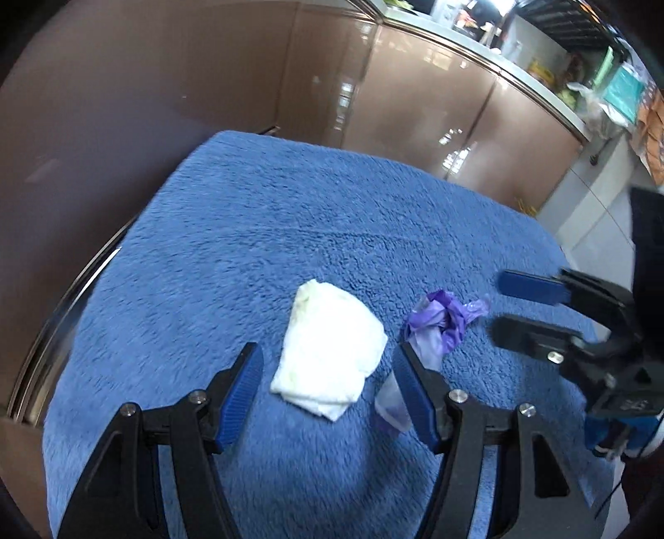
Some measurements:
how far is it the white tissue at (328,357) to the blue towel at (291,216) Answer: ~4.4 inches
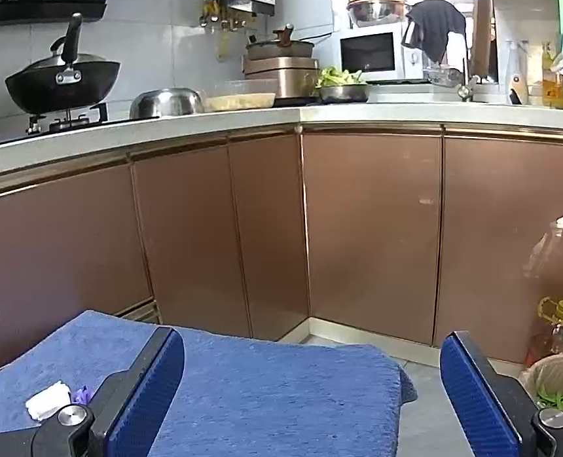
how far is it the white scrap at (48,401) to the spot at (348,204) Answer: ~37.8 inches
